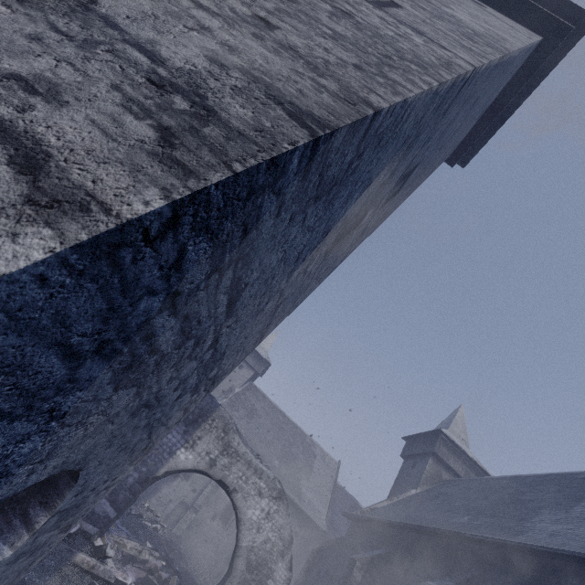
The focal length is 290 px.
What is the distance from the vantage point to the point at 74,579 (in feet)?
17.1

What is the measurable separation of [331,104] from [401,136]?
131cm

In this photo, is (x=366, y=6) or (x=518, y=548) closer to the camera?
(x=366, y=6)

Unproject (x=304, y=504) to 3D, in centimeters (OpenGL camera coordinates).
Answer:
(100, -1722, -2380)

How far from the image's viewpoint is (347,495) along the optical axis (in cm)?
2838

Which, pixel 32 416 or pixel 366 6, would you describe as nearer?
pixel 32 416

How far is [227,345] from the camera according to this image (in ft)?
8.83

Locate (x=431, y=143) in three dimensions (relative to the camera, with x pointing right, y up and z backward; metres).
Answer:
(2.08, 2.21, -4.36)

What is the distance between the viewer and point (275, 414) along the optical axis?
3030 centimetres

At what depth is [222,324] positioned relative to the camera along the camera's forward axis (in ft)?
6.98

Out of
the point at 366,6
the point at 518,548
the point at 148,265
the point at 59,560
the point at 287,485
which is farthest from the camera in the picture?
the point at 287,485

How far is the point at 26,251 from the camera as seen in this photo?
25.6 inches

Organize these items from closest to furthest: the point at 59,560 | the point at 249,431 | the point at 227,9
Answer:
the point at 227,9 < the point at 59,560 < the point at 249,431

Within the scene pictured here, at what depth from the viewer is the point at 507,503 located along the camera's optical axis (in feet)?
39.5

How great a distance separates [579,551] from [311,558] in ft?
44.0

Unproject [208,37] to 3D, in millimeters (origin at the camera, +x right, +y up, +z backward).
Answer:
(-438, 1333, -1531)

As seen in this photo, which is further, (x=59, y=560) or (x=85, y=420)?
(x=59, y=560)

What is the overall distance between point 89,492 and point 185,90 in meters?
2.96

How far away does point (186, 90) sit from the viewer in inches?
47.1

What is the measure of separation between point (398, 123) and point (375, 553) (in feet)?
54.7

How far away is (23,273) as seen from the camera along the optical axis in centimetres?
64

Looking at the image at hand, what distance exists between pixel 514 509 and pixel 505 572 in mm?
3563

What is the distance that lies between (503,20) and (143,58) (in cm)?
914
